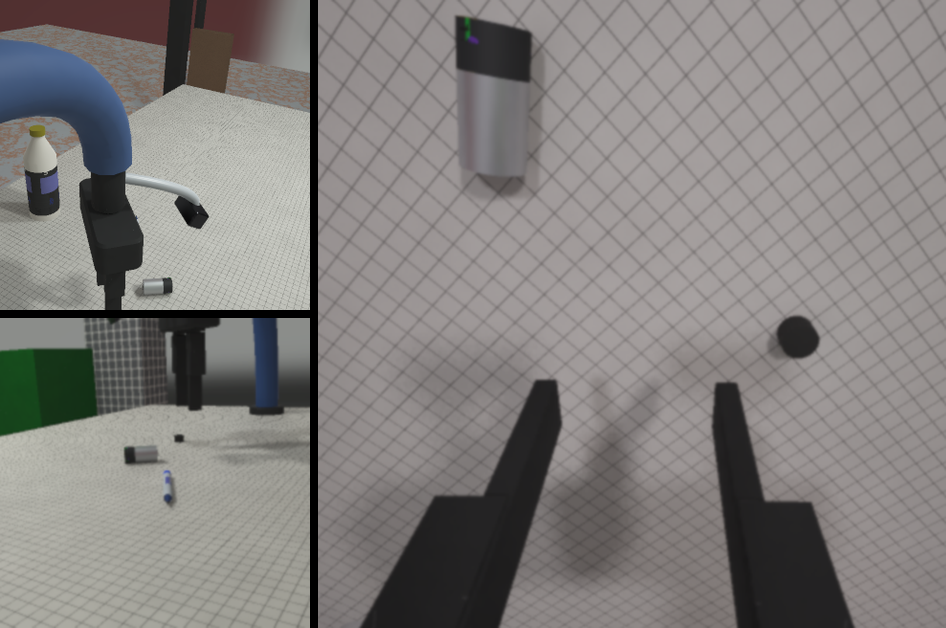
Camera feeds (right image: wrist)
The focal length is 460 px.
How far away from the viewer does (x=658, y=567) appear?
32.0cm

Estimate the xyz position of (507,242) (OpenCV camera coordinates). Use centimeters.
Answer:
(-5.8, -3.3, 22.1)

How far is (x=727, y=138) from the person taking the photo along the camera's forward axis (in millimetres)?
196

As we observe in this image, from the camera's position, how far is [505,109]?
17.5 cm

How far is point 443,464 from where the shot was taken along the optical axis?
28.5 centimetres

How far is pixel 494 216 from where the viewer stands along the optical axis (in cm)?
21.6

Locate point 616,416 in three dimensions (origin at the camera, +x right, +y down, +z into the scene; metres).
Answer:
(-0.009, 0.059, 0.263)

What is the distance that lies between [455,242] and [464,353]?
6.1cm

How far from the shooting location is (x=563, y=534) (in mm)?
309

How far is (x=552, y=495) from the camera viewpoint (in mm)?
293

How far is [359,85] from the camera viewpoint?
0.196 m

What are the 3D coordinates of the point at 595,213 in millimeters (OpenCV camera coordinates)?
(-16, -45, 213)

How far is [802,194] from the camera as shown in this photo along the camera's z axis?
20.4cm

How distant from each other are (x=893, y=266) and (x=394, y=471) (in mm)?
306

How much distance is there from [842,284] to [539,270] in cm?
14.8
